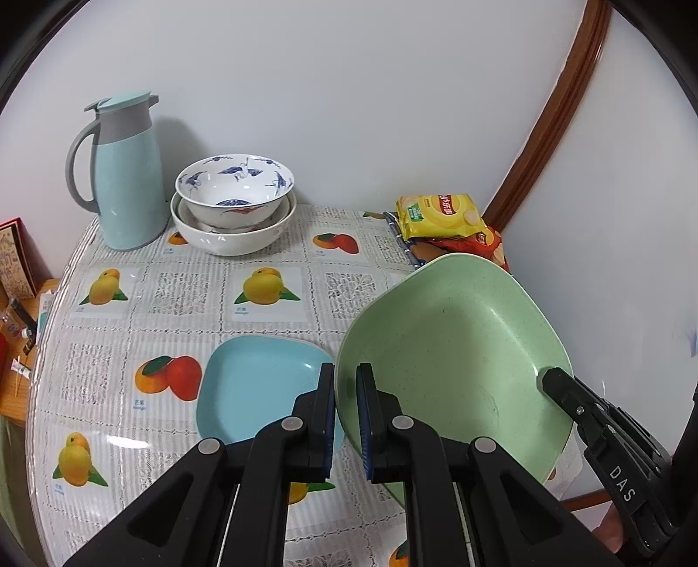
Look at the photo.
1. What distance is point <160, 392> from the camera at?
It's roughly 227 mm from the lens.
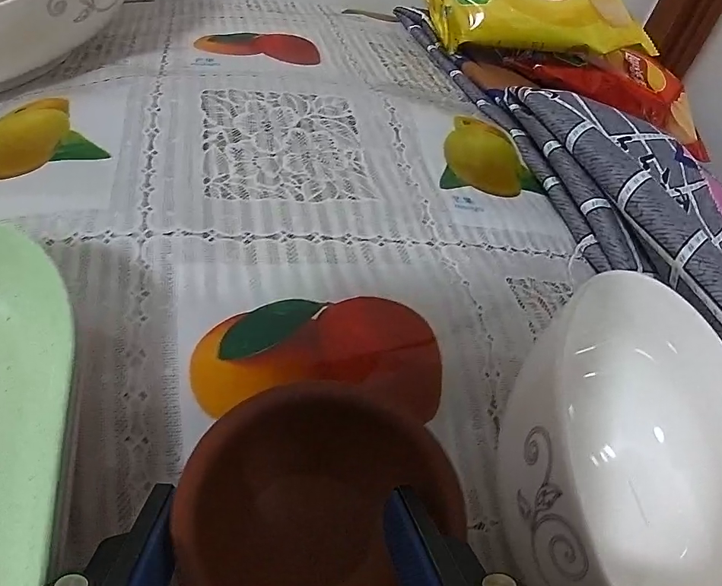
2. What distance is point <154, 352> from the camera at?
It's roughly 136 mm from the lens.
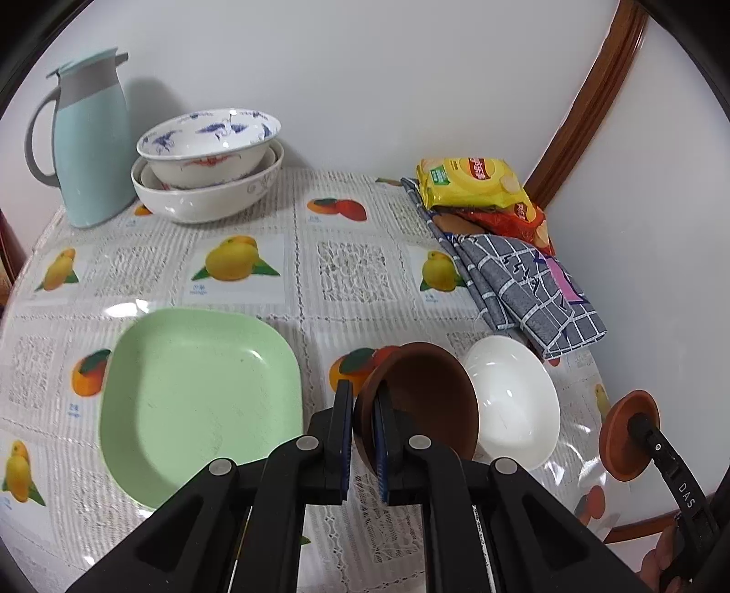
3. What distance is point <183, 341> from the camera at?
It's roughly 185 mm from the lens.
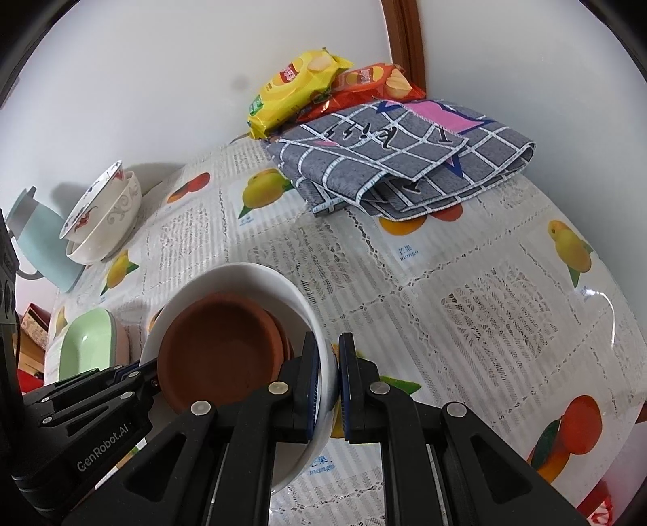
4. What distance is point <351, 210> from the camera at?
It's roughly 222 mm from the lens.
